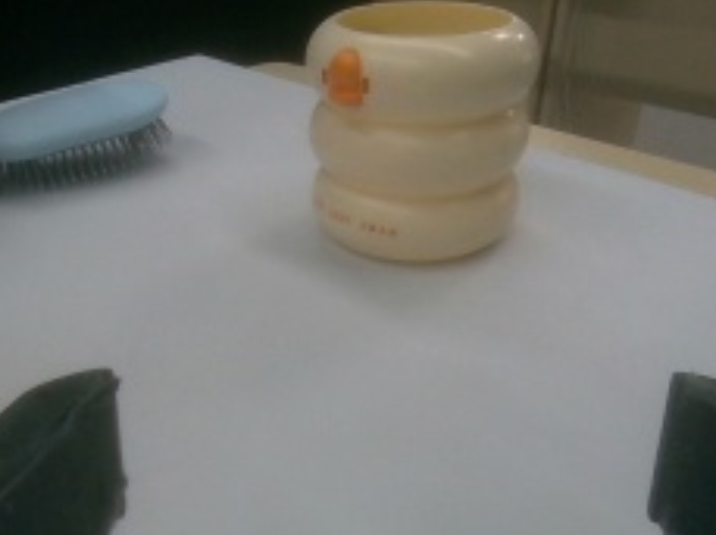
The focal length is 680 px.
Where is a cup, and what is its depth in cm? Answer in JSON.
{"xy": [420, 64], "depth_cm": 27.0}
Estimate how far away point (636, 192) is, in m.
0.39
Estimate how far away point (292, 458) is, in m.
0.22
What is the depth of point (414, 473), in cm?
21.7
